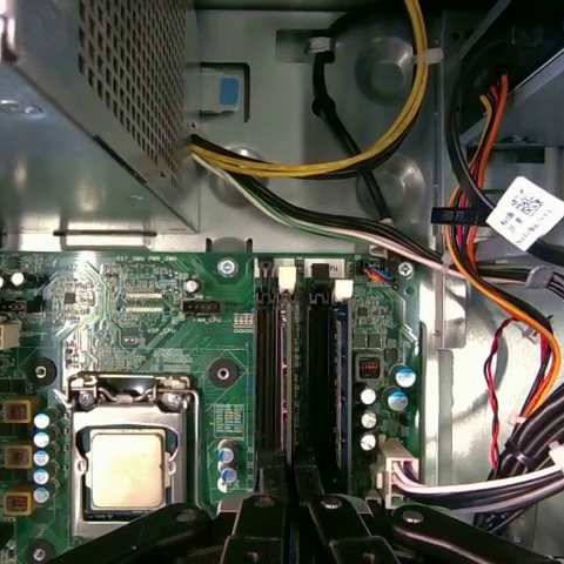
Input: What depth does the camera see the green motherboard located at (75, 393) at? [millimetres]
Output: 187
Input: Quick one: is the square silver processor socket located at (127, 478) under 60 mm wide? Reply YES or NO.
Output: YES.
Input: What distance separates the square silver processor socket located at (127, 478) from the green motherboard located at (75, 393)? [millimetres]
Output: 40
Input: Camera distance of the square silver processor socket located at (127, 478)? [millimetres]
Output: 184
